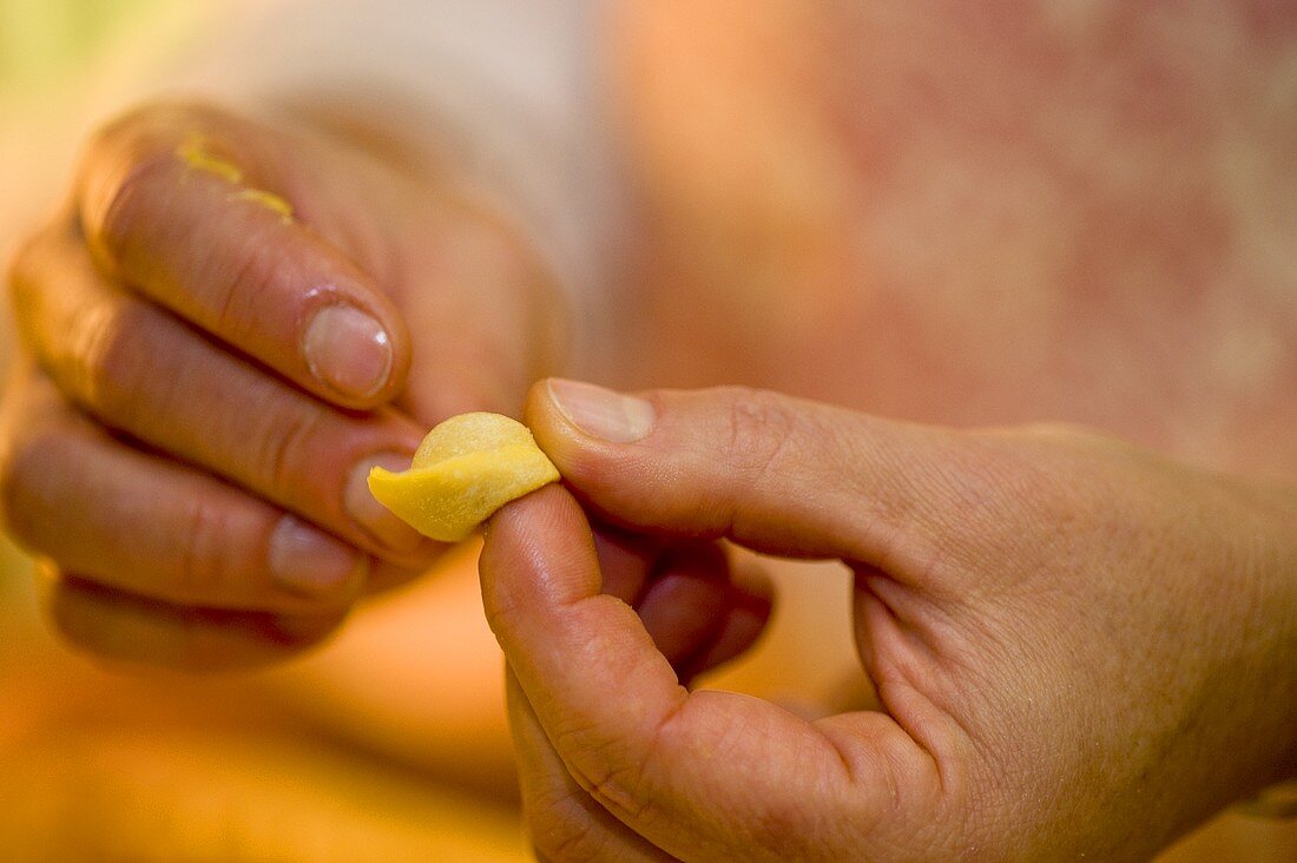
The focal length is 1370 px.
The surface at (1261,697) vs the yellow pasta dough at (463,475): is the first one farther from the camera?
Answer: Yes.
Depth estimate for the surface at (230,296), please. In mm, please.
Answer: Depth: 220 mm.
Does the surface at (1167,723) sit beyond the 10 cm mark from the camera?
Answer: Yes.
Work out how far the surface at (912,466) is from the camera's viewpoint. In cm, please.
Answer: The surface at (912,466) sits about 19.2 cm away.
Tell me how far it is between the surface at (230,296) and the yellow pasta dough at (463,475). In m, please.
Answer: Estimated: 0.066 m.
